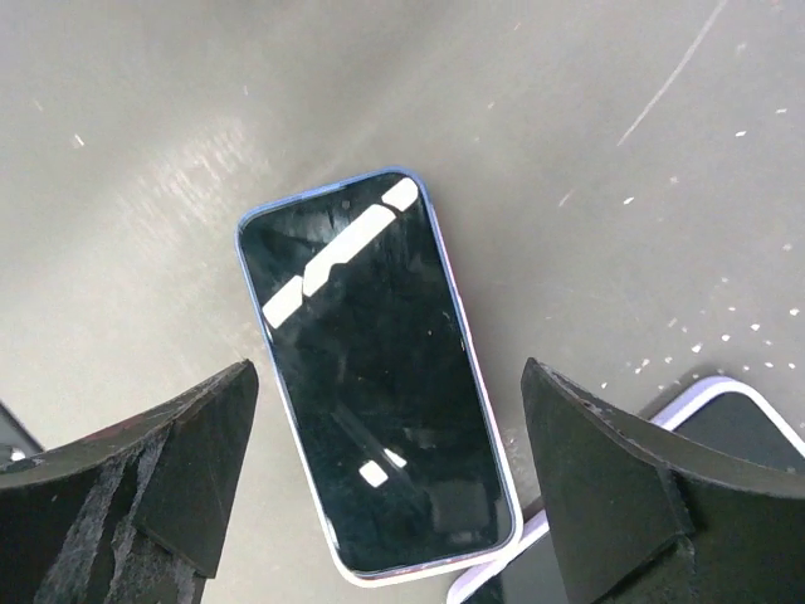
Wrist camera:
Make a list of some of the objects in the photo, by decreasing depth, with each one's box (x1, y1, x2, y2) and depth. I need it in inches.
1. black smartphone: [448, 376, 805, 604]; 7.2 in
2. black smartphone: [236, 169, 522, 586]; 7.0 in

